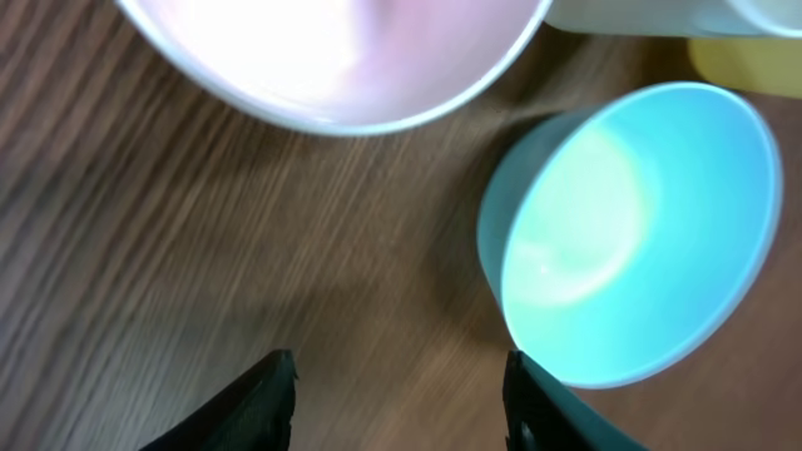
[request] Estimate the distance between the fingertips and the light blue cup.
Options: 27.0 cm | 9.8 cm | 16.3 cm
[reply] 16.3 cm
